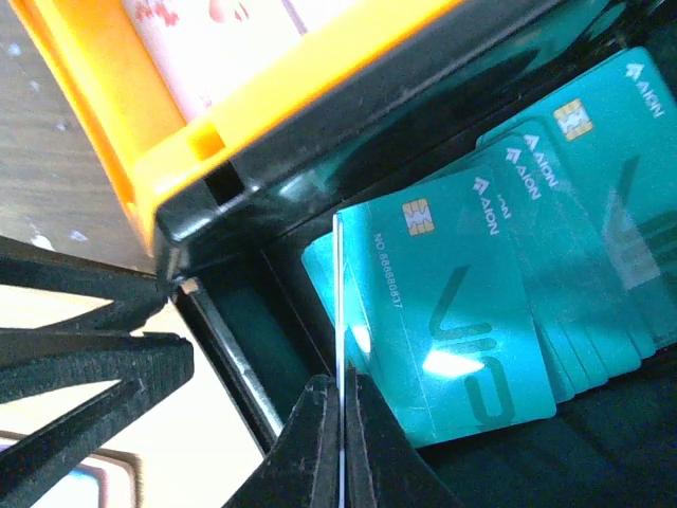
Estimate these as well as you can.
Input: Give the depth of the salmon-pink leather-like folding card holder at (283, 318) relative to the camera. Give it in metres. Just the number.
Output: not in the image
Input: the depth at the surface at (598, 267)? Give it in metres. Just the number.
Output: 0.132
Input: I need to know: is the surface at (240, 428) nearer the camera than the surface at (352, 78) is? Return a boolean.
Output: false
